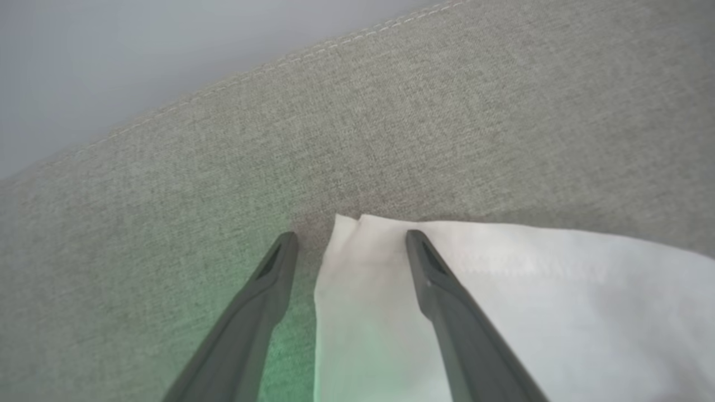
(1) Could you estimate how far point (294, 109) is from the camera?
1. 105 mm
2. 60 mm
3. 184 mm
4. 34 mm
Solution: 1
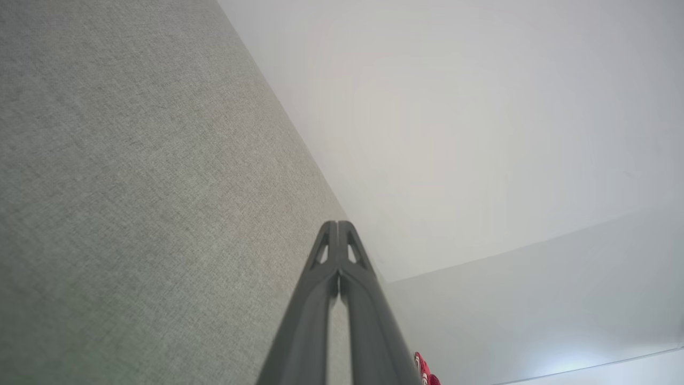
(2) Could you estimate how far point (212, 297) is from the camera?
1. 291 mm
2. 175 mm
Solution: 2
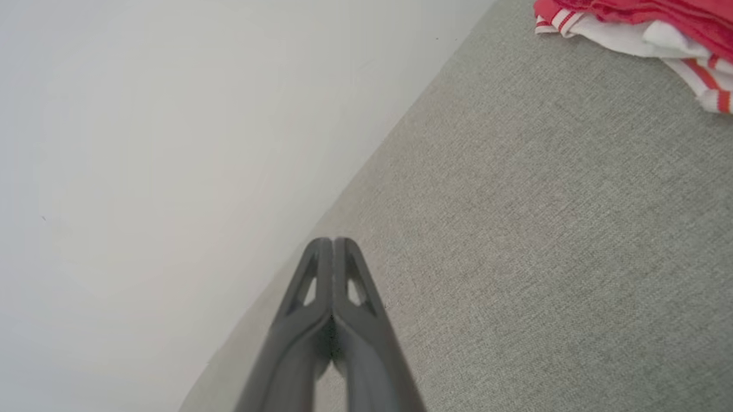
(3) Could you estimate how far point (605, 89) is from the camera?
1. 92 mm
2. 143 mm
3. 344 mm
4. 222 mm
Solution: 4
